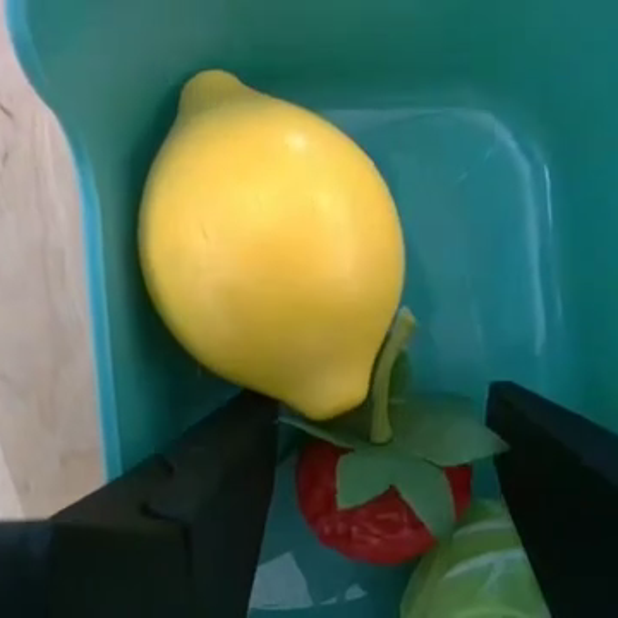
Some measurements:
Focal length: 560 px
In standard pixel coordinates, does the red strawberry at x=376, y=533 have a larger x-coordinate than the yellow lemon?
yes
In a mirror-image copy of this photo, is the yellow lemon to the right or left of the red strawberry at x=376, y=533?
right
If the image is covered over from the bottom upward, is the yellow lemon hidden before the red strawberry at x=376, y=533?
no
